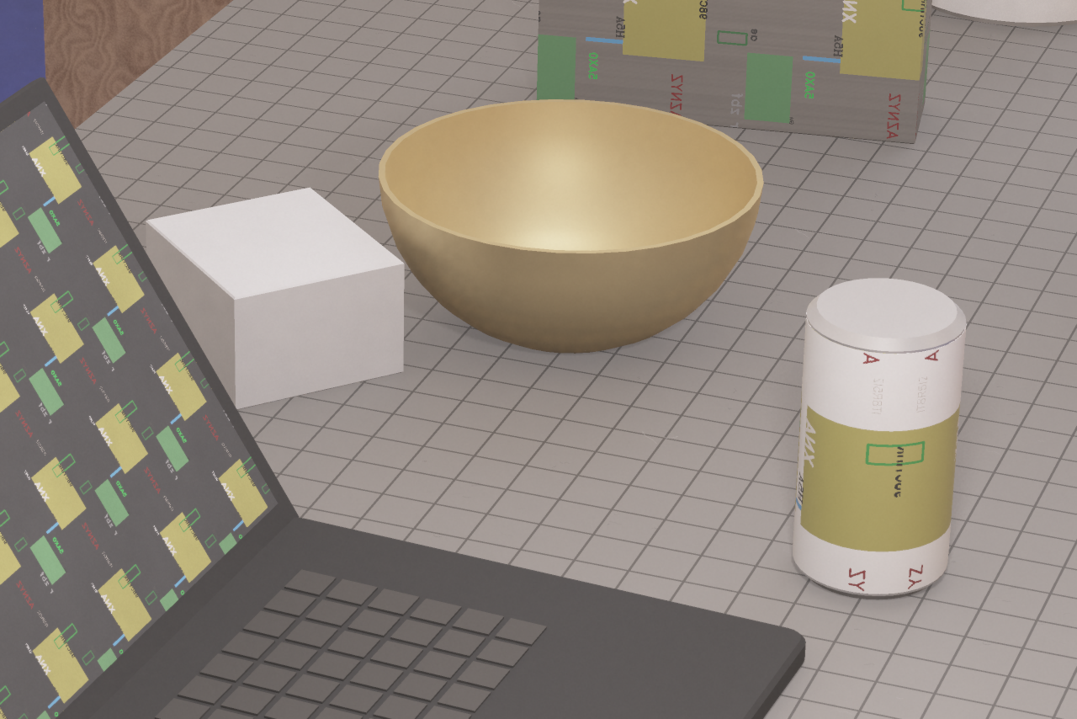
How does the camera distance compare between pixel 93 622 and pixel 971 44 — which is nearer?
pixel 93 622

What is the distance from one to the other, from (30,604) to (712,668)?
27.3cm

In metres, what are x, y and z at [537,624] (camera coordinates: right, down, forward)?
(-0.001, 0.108, 1.610)

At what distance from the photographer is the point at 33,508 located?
155.3 cm

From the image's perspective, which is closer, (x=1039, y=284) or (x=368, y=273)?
(x=368, y=273)

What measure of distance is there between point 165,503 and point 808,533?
27.0 cm

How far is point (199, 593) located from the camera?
1.620 metres

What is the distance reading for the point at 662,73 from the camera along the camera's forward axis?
2.109m

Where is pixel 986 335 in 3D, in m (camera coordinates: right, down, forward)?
(0.215, -0.011, 1.893)

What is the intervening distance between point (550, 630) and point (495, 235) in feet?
1.227

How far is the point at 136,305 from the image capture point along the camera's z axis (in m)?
1.649

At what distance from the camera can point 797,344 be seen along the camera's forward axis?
73.99 inches

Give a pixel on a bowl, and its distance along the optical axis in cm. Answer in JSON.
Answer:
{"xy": [570, 204], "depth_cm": 195.2}

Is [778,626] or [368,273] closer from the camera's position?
[778,626]

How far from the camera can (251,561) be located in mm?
1654

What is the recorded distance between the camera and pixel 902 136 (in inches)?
82.69

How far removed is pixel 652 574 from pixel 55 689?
28.0 centimetres

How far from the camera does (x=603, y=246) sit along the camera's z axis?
194.3 cm
